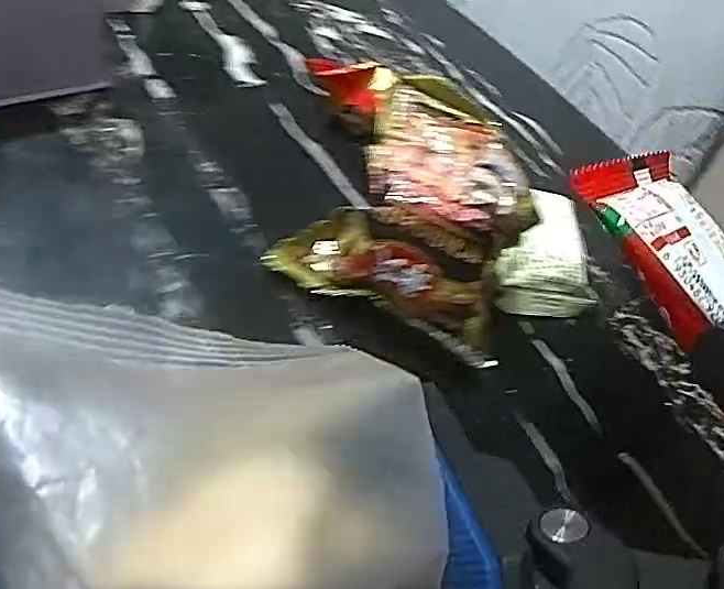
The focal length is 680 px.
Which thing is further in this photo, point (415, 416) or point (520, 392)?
point (520, 392)

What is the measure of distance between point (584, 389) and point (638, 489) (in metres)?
0.046

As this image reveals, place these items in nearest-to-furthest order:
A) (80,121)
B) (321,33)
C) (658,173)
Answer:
(658,173) < (80,121) < (321,33)

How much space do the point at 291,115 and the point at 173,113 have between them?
0.186 ft

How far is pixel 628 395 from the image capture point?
259mm

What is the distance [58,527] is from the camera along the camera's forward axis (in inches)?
2.93

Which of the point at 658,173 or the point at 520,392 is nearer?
the point at 658,173

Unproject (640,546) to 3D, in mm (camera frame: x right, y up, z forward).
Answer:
(101, -89, 213)

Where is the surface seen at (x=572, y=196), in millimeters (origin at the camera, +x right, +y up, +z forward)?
(112, 48, 340)

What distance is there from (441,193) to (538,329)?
81mm

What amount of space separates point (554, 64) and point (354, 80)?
0.236 m

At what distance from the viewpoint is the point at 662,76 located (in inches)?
16.28

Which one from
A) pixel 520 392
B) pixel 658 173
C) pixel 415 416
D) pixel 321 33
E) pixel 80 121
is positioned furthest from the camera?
pixel 321 33

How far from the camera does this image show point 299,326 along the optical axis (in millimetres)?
232

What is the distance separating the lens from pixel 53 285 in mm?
209

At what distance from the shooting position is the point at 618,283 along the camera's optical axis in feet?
0.996

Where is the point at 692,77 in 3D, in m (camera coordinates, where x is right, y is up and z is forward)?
(0.228, 0.134, 0.398)

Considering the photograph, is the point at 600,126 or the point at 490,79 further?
the point at 600,126

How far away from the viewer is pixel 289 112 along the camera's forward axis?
1.029 ft

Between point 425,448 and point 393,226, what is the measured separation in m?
0.129

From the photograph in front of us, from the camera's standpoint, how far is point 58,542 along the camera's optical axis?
0.243 ft

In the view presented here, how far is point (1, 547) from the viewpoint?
73 millimetres

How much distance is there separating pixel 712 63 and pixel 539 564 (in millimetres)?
413
